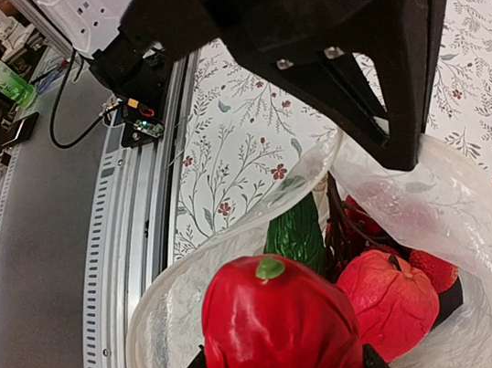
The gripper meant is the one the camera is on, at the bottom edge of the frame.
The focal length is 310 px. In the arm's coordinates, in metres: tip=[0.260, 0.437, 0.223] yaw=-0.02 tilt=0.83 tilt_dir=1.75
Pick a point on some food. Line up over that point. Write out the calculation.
Food: at (284, 348)
Spot straight below the gripper: (287, 358)
Gap right in the picture ~ 0.005 m
Gap up in the picture ~ 0.006 m
Picture right, in the arm's axes = (cos(yaw), sin(yaw)) = (cos(-0.02), sin(-0.02)) = (1.000, -0.020)
Picture up, in the arm's axes = (-sin(yaw), cos(yaw)) = (0.020, 1.000)
Move = gap right * picture right + gap up * picture up = 0.005 * (1.000, -0.020) + 0.006 * (0.020, 1.000) = (0.005, 0.006) m
Goal = tip + move = (0.260, 0.437) + (0.005, 0.006) = (0.265, 0.443) m
Length of the move = sqrt(0.005**2 + 0.006**2) = 0.008 m
Already lined up (within 0.02 m)? 0.008 < 0.02, so yes
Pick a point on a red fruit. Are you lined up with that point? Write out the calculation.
Red fruit: at (392, 295)
Spot straight below the gripper: (287, 358)
Gap right in the picture ~ 0.043 m
Gap up in the picture ~ 0.022 m
Picture right, in the arm's axes = (cos(yaw), sin(yaw)) = (cos(-0.02), sin(-0.02)) = (1.000, -0.020)
Picture up, in the arm's axes = (-sin(yaw), cos(yaw)) = (0.020, 1.000)
Move = gap right * picture right + gap up * picture up = 0.043 * (1.000, -0.020) + 0.022 * (0.020, 1.000) = (0.043, 0.021) m
Goal = tip + move = (0.260, 0.437) + (0.043, 0.021) = (0.303, 0.458) m
Length of the move = sqrt(0.043**2 + 0.021**2) = 0.048 m
Lined up (within 0.02 m)? 0.048 >= 0.02, so no
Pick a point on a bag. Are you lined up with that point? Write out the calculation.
Bag: at (439, 208)
Spot straight below the gripper: (287, 358)
Gap right in the picture ~ 0.060 m
Gap up in the picture ~ 0.052 m
Picture right, in the arm's axes = (cos(yaw), sin(yaw)) = (cos(-0.02), sin(-0.02)) = (1.000, -0.020)
Picture up, in the arm's axes = (-sin(yaw), cos(yaw)) = (0.020, 1.000)
Move = gap right * picture right + gap up * picture up = 0.060 * (1.000, -0.020) + 0.052 * (0.020, 1.000) = (0.061, 0.051) m
Goal = tip + move = (0.260, 0.437) + (0.061, 0.051) = (0.321, 0.488) m
Length of the move = sqrt(0.061**2 + 0.051**2) = 0.080 m
Lined up (within 0.02 m)? 0.080 >= 0.02, so no
